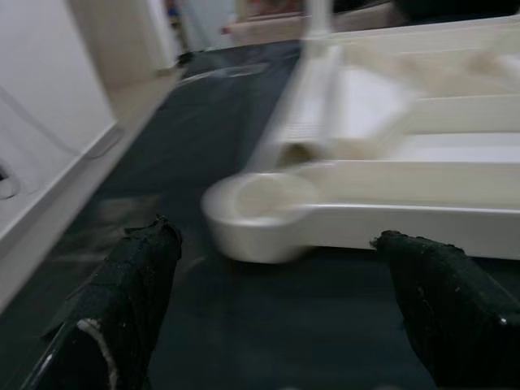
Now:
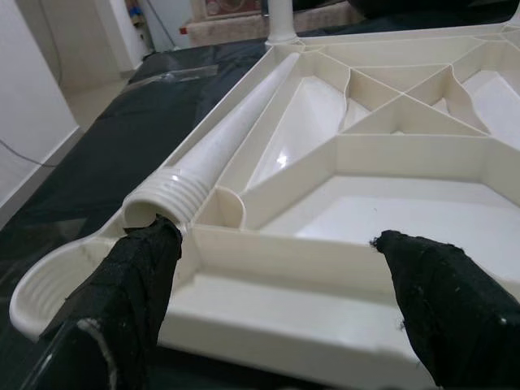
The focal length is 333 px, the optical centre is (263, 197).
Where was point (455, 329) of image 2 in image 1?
on the gripper
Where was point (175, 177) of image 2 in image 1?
moved
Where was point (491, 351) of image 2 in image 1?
on the gripper
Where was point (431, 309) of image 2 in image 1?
on the gripper
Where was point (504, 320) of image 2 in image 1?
on the gripper
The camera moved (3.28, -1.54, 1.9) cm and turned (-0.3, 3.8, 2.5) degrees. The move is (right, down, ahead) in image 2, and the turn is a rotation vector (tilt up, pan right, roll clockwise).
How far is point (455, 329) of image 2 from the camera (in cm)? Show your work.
Same point in image 1: it moves with the camera, so can't triangulate
Estimated depth ≈ 6.7 cm
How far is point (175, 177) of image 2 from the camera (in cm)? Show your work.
Same point in image 1: it moved, so can't triangulate
Estimated depth ≈ 18.3 cm
